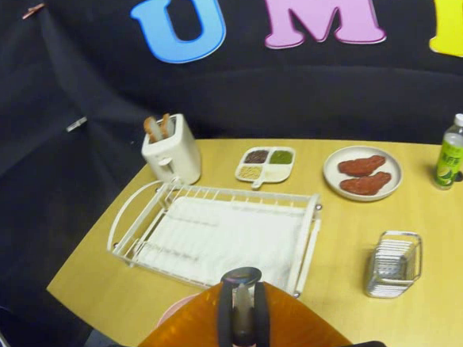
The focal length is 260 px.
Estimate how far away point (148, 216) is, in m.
0.66
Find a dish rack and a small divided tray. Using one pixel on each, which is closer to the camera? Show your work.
Dish rack: at (216, 235), depth ≈ 55.9 cm
Small divided tray: at (265, 165), depth ≈ 73.1 cm
Comparison: 55.9 < 73.1
Answer: dish rack
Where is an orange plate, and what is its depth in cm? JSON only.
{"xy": [200, 330], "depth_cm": 8.8}
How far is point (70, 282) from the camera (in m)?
0.52
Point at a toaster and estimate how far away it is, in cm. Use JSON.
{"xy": [172, 153], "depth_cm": 64.0}
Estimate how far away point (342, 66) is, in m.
0.66
